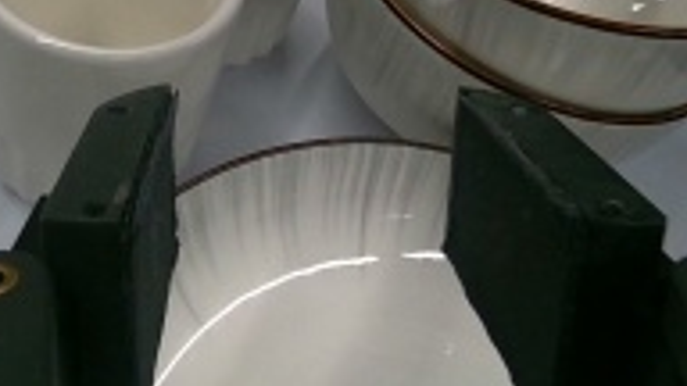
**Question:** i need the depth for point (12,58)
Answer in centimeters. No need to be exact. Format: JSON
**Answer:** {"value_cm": 15}

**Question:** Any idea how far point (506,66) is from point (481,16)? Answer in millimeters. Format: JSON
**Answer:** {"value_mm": 15}

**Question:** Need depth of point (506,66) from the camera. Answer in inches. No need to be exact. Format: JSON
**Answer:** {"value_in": 7}

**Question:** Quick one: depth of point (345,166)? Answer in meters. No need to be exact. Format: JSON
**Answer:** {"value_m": 0.19}

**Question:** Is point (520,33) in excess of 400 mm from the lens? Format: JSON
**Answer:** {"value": false}

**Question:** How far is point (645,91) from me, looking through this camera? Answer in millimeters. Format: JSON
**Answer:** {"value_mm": 186}

